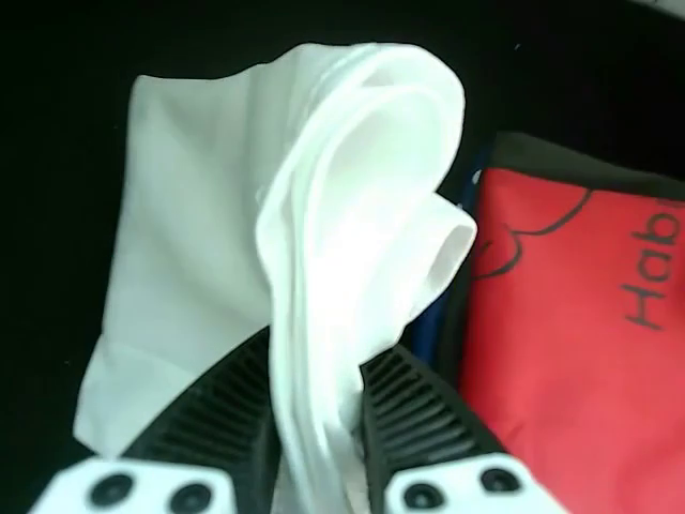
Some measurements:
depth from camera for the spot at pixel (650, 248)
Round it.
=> 19 cm.
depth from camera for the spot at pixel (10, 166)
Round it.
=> 22 cm.
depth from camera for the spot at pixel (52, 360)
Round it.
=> 22 cm.
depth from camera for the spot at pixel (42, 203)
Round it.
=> 22 cm.
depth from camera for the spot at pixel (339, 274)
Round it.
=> 12 cm.
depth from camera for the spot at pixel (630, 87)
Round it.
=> 25 cm.
